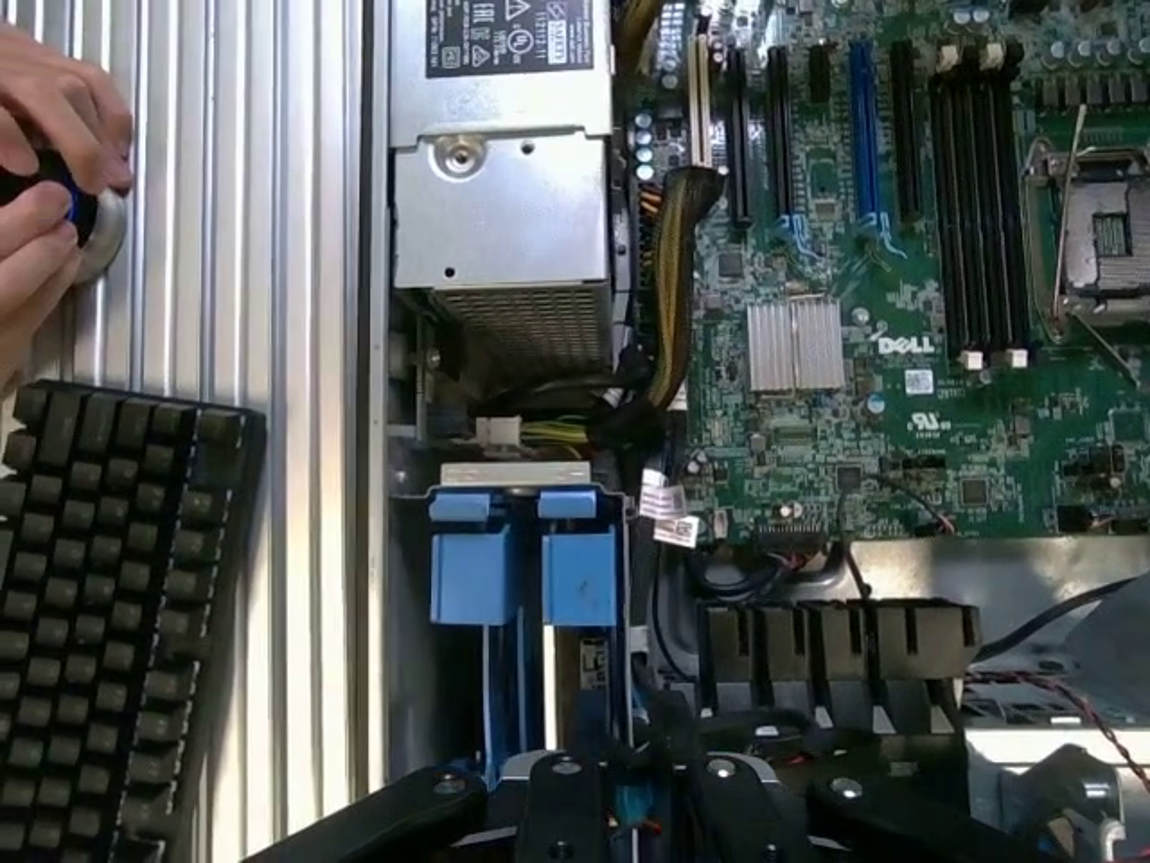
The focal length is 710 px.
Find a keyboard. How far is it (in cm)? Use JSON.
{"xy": [130, 489], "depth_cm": 34.4}
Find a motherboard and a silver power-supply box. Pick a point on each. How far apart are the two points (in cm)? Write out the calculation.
Motherboard: pixel (924, 256), depth ≈ 33.9 cm
Silver power-supply box: pixel (500, 81), depth ≈ 20.7 cm
Difference in the image plane ≈ 19.2 cm
Depth difference = 33.9 − 20.7 = 13.2 cm
Straight-line distance = √(difference in the image plane² + depth difference²) = √(19.2² + 13.2²) = 23.3 cm
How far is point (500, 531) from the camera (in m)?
0.210
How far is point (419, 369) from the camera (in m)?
0.224
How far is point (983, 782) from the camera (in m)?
0.243
